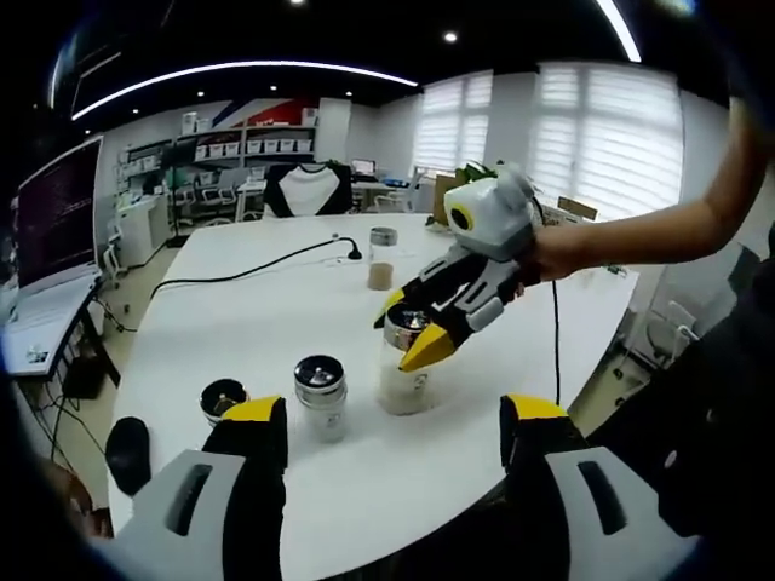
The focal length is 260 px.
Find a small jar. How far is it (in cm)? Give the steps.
Location: (383, 241)
Endpoints: (380, 290), (384, 228)
Apparent size = √((384 - 380)² + (290 - 228)²) = 62 px
Real size ≈ 12.7 cm
Depth = focal length · real size / apparent size = 260 · 12.7 / 62 = 53.3 cm
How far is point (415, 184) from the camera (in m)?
2.743
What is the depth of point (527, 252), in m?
0.213
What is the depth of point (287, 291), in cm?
48.1
